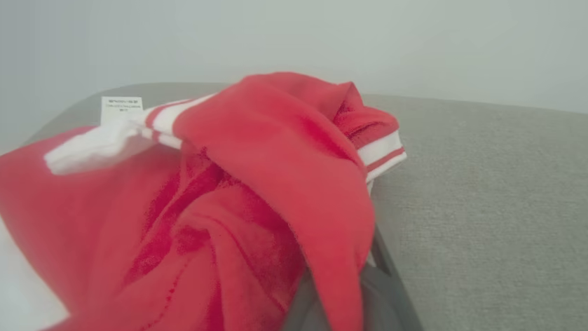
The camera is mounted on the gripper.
[INFO] the spot at pixel x=163, y=54 depth (cm): 59
[INFO] the spot at pixel x=269, y=5 depth (cm): 52
[INFO] the spot at pixel x=401, y=104 depth (cm): 34
[INFO] the spot at pixel x=307, y=26 depth (cm): 53
[INFO] the spot at pixel x=249, y=61 depth (cm): 57
[INFO] the spot at pixel x=399, y=54 depth (cm): 52
[INFO] camera range to the spot at pixel x=104, y=66 (cm): 62
